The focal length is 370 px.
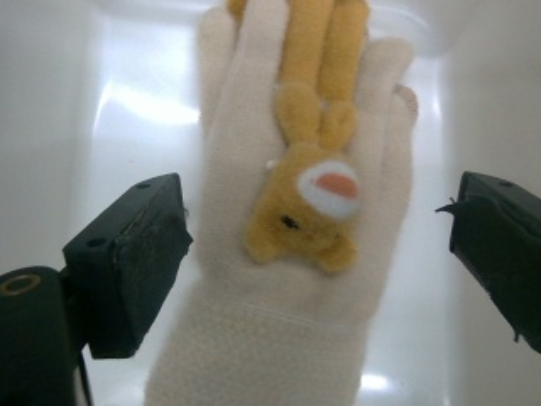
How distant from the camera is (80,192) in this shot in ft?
0.561

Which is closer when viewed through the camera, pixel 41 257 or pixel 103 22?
pixel 41 257

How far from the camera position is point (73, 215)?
0.555ft

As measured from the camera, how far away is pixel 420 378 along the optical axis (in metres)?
0.174

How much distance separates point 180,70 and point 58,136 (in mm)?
63

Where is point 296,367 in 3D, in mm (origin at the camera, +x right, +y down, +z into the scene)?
(9, 57, 126)

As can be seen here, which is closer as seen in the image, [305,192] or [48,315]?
[48,315]

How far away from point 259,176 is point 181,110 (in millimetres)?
63

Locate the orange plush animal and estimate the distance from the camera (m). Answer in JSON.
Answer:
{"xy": [310, 195], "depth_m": 0.131}

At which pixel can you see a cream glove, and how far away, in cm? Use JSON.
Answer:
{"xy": [293, 279], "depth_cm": 13.6}

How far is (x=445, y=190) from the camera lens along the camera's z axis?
19.2 cm

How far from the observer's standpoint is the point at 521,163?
0.175 meters

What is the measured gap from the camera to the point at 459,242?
0.314 feet

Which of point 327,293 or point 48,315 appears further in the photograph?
point 327,293

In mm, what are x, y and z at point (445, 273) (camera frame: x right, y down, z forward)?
(92, 37, 185)

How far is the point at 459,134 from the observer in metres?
0.198

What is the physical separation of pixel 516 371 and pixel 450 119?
139mm

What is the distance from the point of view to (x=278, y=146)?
5.97 inches

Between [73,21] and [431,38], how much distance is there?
0.188 m
